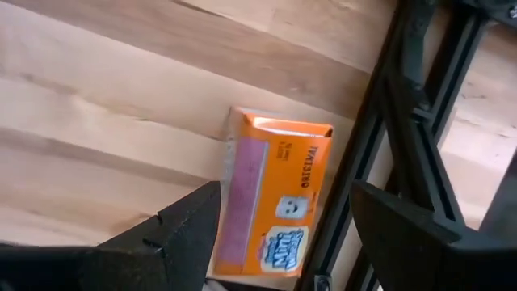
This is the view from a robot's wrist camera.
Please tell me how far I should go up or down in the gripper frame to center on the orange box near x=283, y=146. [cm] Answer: up 1.7 cm
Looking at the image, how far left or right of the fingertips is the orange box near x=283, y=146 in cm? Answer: left 0.3 cm
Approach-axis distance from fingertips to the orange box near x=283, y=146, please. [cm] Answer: ~0.6 cm
